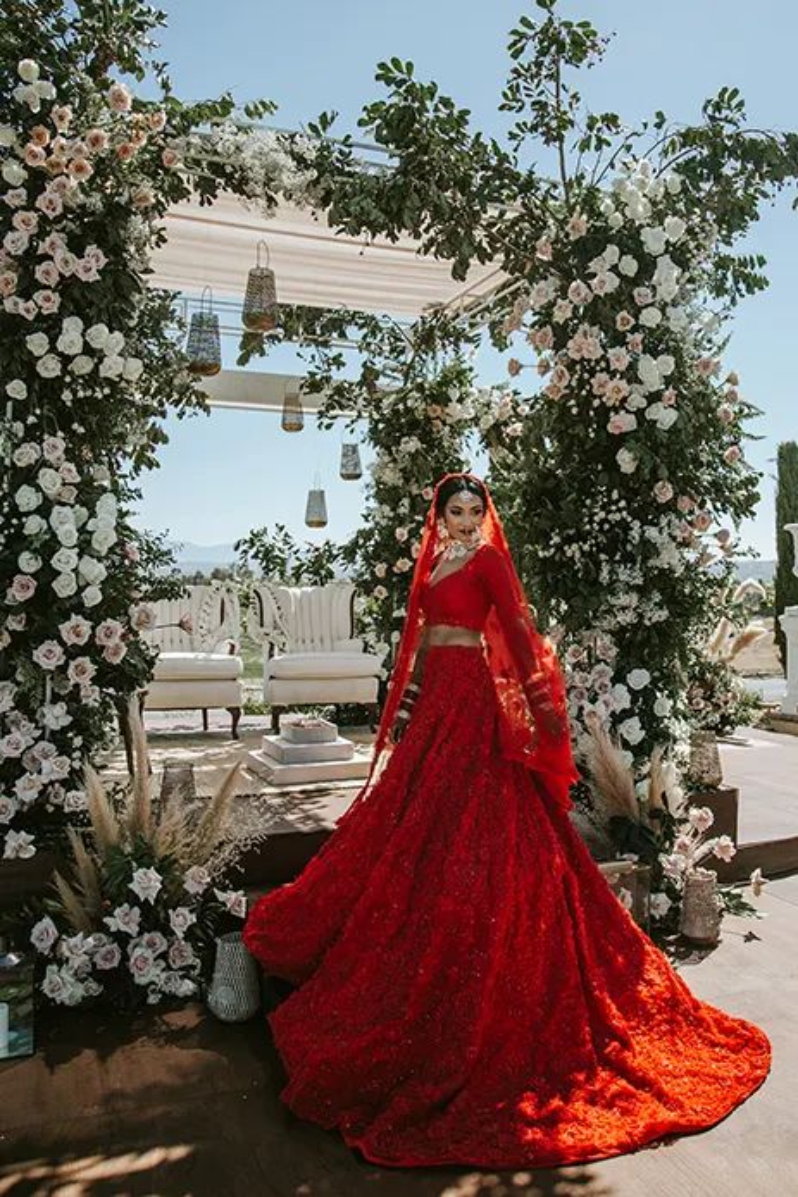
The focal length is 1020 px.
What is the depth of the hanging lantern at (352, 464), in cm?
901.6
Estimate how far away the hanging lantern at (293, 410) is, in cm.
832.8
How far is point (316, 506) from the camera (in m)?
9.461
